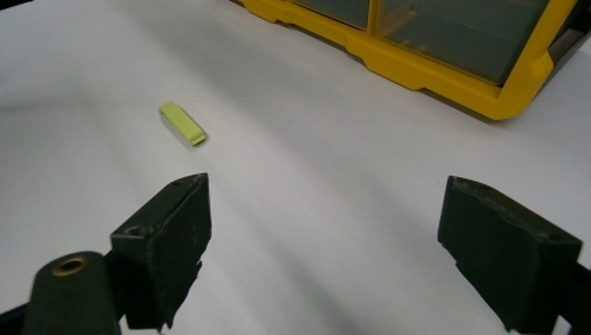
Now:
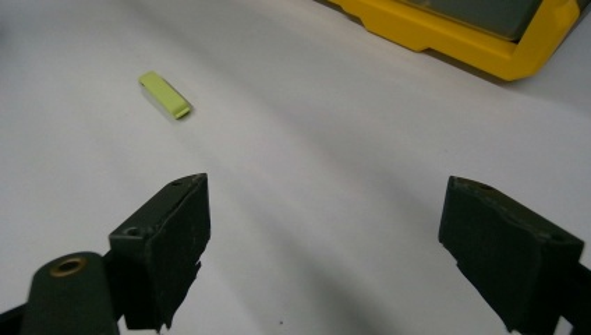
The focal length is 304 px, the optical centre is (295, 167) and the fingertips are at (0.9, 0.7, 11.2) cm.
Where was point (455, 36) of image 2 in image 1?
[447, 79]
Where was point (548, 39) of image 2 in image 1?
[527, 87]
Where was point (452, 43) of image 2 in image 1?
[444, 85]
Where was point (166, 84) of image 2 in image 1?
[184, 113]
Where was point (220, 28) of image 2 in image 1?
[236, 63]
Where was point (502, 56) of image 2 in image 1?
[488, 98]
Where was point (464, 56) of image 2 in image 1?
[456, 96]
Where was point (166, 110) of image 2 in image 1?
[183, 137]
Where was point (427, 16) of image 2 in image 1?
[422, 60]
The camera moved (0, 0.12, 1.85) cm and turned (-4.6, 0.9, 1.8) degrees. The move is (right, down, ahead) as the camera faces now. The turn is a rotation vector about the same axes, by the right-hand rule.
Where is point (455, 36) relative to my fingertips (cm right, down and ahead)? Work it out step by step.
In image 1: (447, 79)
Lens distortion: small
Corrected for the turn = (447, 79) rotated by (4.6, -0.9, -1.8) degrees = (442, 48)
Shift in x = 442 - 455 = -13 px
Pixels from centre = 442 - 295 = 147 px
Depth = (focal length * move right - pixels from centre * move ahead) / shift = (304 * 0 - 147 * 1.85) / (-13) = (0 - 271.95) / (-13) = -271.95 / (-13) = 20.9 cm
Right of the camera = (x - centre x) * depth / focal length = (455 - 295) * 20.9 / 304 = 11.0 cm
Down from the camera = (y - centre y) * depth / focal length = (36 - 167) * 20.9 / 304 = -9.0 cm
From the fingertips = (right, down, depth) - fingertips = (11.0, -9.0, 20.9) - (0.9, 0.7, 11.2) = (10.1, -9.7, 9.7) cm
Between the fingers? no
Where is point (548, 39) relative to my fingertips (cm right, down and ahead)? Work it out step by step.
In image 1: (527, 87)
Lens distortion: small
Corrected for the turn = (527, 87) rotated by (4.6, -0.9, -1.8) degrees = (522, 54)
Shift in x = 522 - 548 = -26 px
Pixels from centre = 522 - 295 = 227 px
Depth = (focal length * move right - pixels from centre * move ahead) / shift = (304 * 0 - 227 * 1.85) / (-26) = (0 - 419.95) / (-26) = -419.95 / (-26) = 16.2 cm
Right of the camera = (x - centre x) * depth / focal length = (548 - 295) * 16.2 / 304 = 13.5 cm
Down from the camera = (y - centre y) * depth / focal length = (39 - 167) * 16.2 / 304 = -6.8 cm
From the fingertips = (right, down, depth) - fingertips = (13.5, -6.8, 16.2) - (0.9, 0.7, 11.2) = (12.6, -7.5, 5.0) cm
Between the fingers? no
